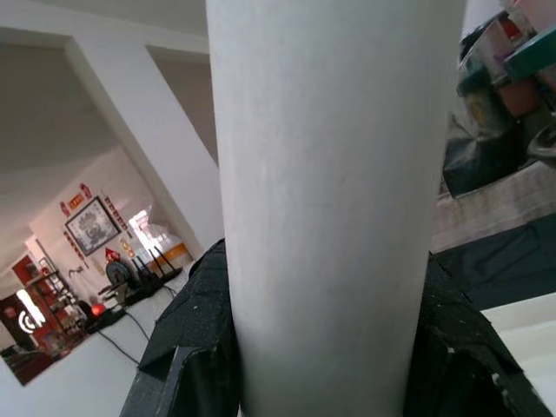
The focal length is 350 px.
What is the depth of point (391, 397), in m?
0.06
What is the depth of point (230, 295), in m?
0.07
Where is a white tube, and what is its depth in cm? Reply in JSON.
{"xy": [333, 89], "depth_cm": 5.1}
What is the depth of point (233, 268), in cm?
6.1
